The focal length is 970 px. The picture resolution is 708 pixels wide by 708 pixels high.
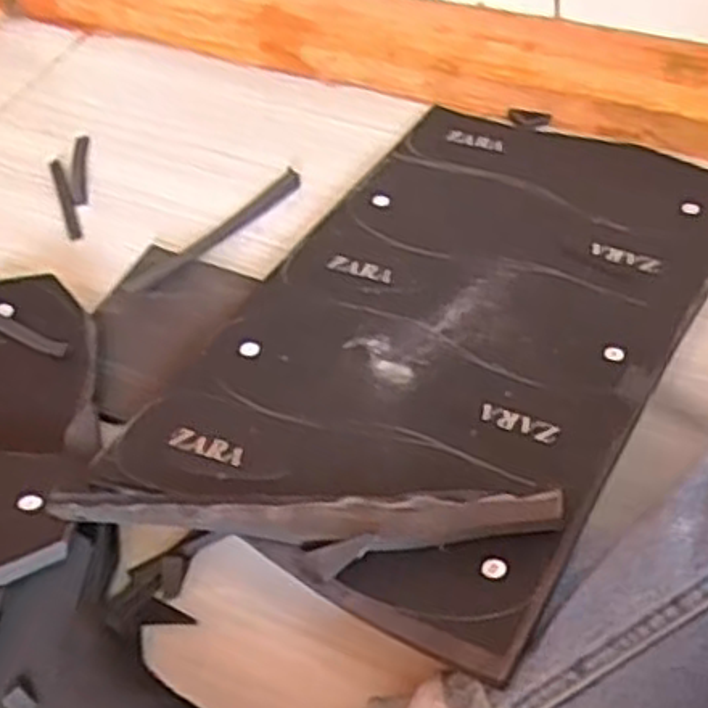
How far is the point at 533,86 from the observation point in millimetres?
765

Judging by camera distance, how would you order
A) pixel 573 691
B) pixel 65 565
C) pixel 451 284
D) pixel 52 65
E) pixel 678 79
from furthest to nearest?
pixel 52 65 → pixel 678 79 → pixel 451 284 → pixel 65 565 → pixel 573 691

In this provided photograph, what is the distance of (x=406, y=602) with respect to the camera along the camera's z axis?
456 millimetres

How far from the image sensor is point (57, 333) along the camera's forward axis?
651mm

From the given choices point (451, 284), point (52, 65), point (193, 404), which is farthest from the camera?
point (52, 65)

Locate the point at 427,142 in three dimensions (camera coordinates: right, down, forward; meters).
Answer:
(0.057, -0.165, 0.755)

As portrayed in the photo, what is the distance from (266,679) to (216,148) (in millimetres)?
448

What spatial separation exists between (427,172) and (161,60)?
1.025ft

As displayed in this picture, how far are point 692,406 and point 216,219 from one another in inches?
14.79

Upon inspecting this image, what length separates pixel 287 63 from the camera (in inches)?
33.69

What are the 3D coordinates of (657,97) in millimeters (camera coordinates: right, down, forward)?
(232, -197, 733)

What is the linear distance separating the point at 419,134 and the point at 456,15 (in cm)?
11.7

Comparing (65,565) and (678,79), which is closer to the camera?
(65,565)

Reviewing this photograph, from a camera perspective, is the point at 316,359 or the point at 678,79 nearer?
the point at 316,359

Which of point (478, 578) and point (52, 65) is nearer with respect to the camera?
point (478, 578)

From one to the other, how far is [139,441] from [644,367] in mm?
294

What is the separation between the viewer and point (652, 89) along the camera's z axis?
737mm

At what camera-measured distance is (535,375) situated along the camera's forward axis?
0.558 meters

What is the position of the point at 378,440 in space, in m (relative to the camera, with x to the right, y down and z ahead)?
(0.014, 0.047, 0.534)

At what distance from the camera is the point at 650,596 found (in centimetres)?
40.7

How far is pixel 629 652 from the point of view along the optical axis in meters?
0.401

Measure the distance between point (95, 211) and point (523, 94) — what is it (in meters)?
0.350

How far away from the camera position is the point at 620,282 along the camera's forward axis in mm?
617
